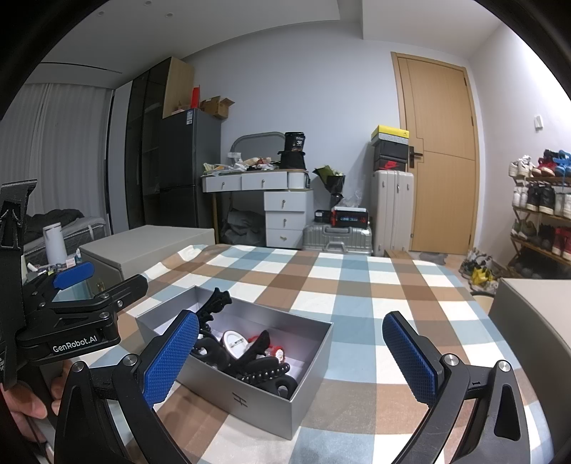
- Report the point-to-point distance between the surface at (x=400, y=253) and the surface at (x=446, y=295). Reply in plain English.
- The direct distance between the surface at (x=400, y=253) and the surface at (x=446, y=295) works out to 3.8 ft.
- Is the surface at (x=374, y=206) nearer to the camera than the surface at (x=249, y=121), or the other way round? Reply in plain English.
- Of the two, the surface at (x=249, y=121) and the surface at (x=374, y=206), the one nearest the camera is the surface at (x=374, y=206).
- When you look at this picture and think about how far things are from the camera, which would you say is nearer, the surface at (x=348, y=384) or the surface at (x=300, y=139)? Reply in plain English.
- The surface at (x=348, y=384) and the surface at (x=300, y=139) differ in depth, and the closer of them is the surface at (x=348, y=384).
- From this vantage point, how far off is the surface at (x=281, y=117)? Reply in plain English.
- The range from the camera to the surface at (x=281, y=117) is 6.3 ft.
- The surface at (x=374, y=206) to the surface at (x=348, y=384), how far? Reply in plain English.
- The estimated distance from the surface at (x=348, y=384) to the surface at (x=374, y=206) is 5.3 ft.
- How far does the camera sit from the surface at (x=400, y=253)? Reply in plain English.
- The surface at (x=400, y=253) lies at roughly 4.6 ft from the camera.
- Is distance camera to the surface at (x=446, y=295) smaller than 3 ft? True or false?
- True
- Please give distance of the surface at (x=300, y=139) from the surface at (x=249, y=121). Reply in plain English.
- A string stretched from the surface at (x=300, y=139) to the surface at (x=249, y=121) would measure 2.7 ft.
